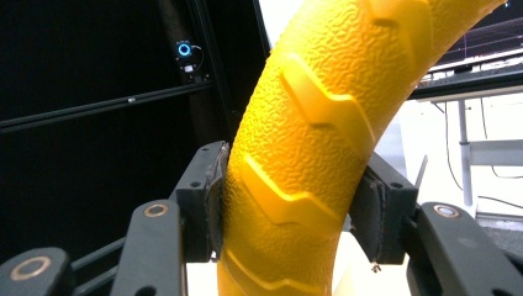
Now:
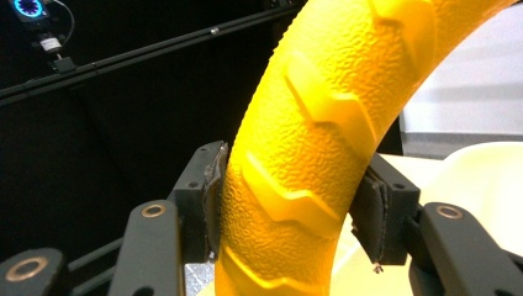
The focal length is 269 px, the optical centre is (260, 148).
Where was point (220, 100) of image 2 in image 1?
[133, 159]
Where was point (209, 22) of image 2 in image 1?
[128, 91]
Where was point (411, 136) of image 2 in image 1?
hidden
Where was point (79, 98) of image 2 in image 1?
out of view
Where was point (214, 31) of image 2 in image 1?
[131, 100]
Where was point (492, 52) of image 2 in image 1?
hidden
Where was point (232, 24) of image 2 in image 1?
[150, 95]
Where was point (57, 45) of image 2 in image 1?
out of view
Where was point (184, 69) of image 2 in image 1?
[98, 130]
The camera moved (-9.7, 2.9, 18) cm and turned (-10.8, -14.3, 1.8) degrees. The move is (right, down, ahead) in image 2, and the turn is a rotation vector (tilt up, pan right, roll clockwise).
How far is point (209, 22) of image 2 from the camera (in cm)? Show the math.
Same point in image 1: (128, 91)
Lens distortion: small
Without the rotation = (128, 91) rotated by (10.8, 14.3, -1.8) degrees = (197, 46)
Parallax in y = 46 − 22 = 24 px
Pixels from centre = 46 − 148 = -102 px
Depth = (focal length × move down − pixels from centre × move ahead) ÷ parallax = (269 × 2.9 − (-102) × 18) ÷ 24 = (780.1 − (-1836)) ÷ 24 = 2616.1 ÷ 24 = 109.0 cm
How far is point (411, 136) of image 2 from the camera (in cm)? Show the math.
Same point in image 1: hidden, so can't triangulate
Depth ≈ 169.3 cm
